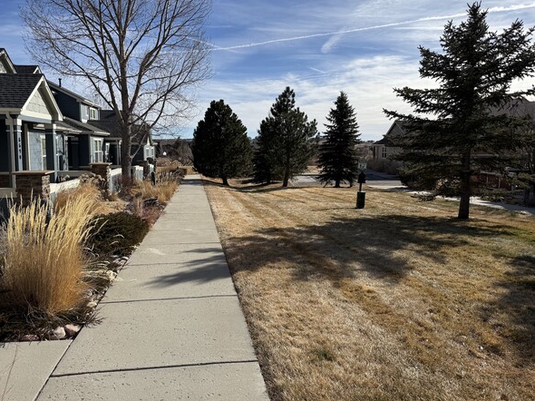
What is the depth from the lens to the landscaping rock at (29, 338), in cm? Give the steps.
Opposite edges: (19, 338), (39, 338)
True size across the line of sight ≈ 20.7 cm
Size in the image = 39 - 19 = 20 px
Focal length ≈ 360 px
Distance = focal length * true size / size in the image = 360 * 20.7 / 20 = 372.6 cm
